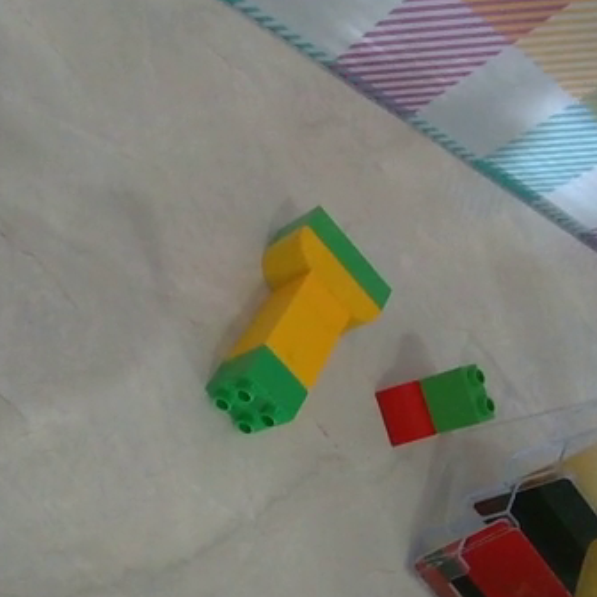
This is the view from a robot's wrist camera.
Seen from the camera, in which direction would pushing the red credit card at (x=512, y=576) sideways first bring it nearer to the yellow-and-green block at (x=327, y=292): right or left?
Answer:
left
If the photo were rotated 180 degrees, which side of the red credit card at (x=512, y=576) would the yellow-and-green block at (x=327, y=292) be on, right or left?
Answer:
right
